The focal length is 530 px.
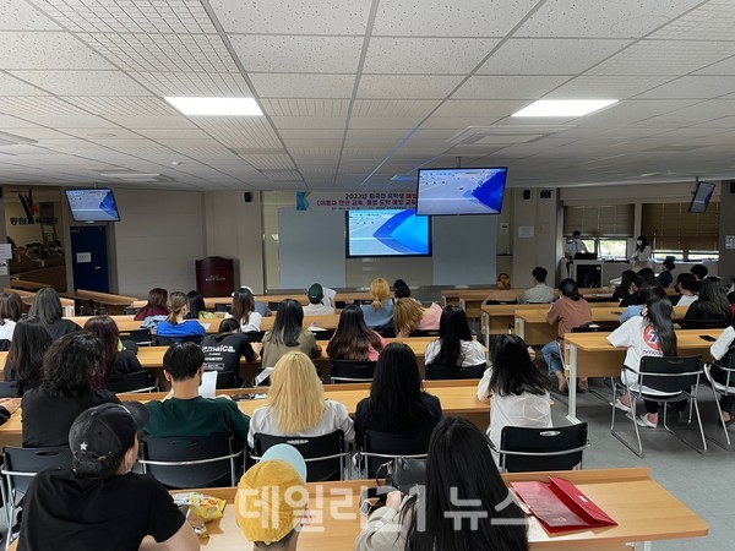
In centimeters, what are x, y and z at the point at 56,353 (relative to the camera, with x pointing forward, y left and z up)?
(274, 160, -40)

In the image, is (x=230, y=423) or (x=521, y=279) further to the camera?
(x=521, y=279)

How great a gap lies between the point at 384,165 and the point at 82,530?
20.3 ft

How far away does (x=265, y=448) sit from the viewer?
2641mm

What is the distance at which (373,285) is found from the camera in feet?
20.9

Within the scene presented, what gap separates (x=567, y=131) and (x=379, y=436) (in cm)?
332

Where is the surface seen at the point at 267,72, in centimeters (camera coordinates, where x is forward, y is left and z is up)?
(265, 50, 101)

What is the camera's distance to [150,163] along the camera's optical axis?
659 cm

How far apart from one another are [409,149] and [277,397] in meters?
3.63

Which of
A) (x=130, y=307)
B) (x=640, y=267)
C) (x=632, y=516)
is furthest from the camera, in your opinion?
(x=640, y=267)

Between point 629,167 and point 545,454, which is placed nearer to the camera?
point 545,454

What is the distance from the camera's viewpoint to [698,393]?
5863mm

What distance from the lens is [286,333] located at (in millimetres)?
4340

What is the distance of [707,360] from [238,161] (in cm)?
565

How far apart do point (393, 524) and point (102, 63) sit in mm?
2324

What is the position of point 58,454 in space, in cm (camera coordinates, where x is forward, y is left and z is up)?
(259, 150, -87)

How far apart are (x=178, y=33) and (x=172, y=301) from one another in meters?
3.54

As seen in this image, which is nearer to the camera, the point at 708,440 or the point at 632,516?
the point at 632,516

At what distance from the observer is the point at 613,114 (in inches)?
154

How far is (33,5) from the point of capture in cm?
179

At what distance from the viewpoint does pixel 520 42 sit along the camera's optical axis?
7.29 ft

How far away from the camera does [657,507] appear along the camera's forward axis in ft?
6.64

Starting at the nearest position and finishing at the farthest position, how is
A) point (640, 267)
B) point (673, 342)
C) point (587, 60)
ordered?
1. point (587, 60)
2. point (673, 342)
3. point (640, 267)
